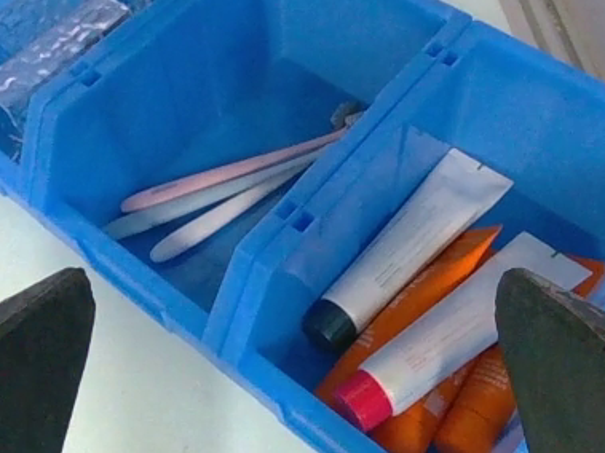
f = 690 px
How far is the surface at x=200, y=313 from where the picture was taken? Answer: It's roughly 14.6 inches from the lens.
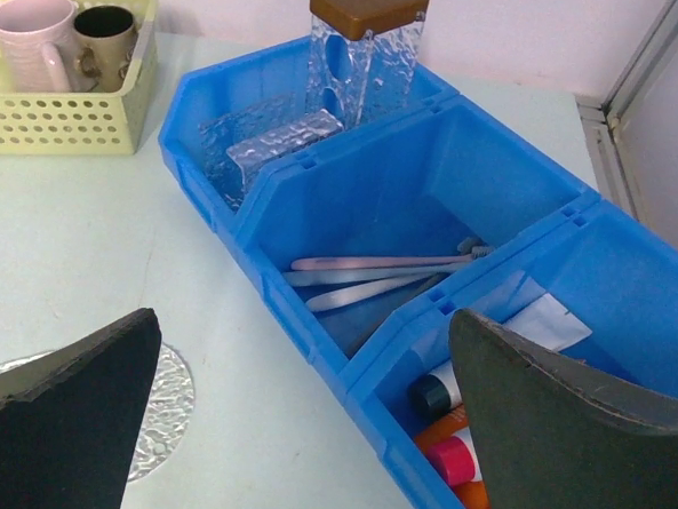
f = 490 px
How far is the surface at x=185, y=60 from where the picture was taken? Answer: It's roughly 25.4 inches from the lens.
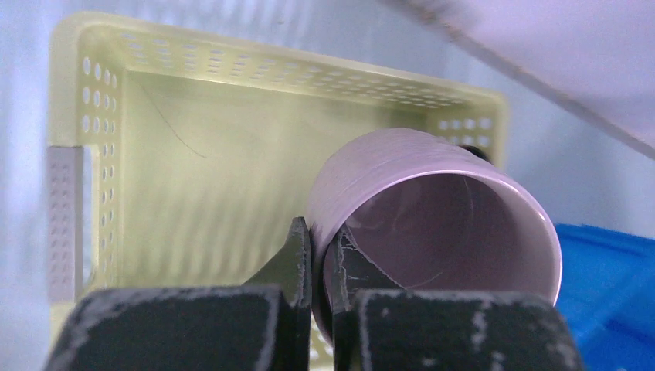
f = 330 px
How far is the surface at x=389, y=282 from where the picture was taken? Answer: It's roughly 3.0 inches from the lens.
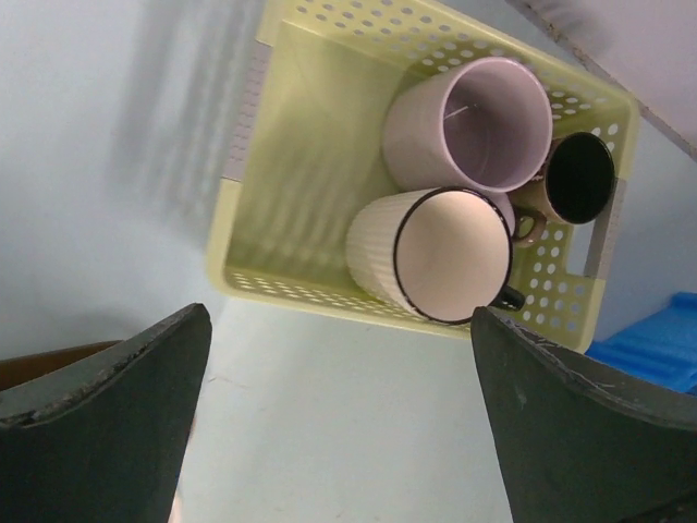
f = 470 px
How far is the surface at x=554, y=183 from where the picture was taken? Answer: It's roughly 14.1 inches from the lens.
